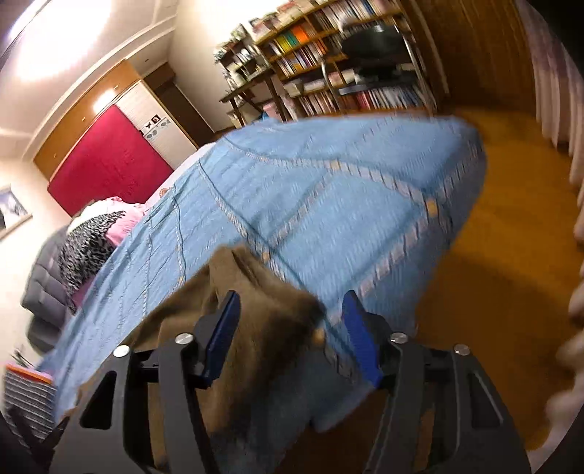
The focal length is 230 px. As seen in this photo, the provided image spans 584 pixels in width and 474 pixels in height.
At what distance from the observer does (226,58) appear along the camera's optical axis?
94.00 inches

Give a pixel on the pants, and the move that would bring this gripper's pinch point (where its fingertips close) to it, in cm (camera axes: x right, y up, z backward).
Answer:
(256,292), offset (-2.6, -0.3, -3.4)

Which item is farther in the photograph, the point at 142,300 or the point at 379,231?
the point at 142,300

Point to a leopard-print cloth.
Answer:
[88,248]

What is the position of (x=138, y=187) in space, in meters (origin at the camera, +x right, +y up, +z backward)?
(-2.359, 0.805, -2.888)

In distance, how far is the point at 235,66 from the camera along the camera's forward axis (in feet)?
7.855

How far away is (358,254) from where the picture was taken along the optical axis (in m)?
0.162

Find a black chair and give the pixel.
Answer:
(372, 40)

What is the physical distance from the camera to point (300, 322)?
0.479 ft

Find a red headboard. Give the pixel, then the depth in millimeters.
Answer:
[110,160], 2500 millimeters

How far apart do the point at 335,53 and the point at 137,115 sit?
10.733ft

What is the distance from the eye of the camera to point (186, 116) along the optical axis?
483.6 cm

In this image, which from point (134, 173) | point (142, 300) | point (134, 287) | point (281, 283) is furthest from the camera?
point (134, 173)

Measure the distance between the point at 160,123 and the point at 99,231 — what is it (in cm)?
309.9

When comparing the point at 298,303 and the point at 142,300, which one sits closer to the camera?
the point at 298,303

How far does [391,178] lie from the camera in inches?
7.02

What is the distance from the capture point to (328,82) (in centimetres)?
106.3

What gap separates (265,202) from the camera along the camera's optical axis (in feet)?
0.958

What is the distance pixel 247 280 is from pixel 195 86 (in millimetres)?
5384

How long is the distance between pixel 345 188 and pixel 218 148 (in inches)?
25.19

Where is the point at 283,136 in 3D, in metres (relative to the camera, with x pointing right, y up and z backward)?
(-0.013, 0.228, -0.467)
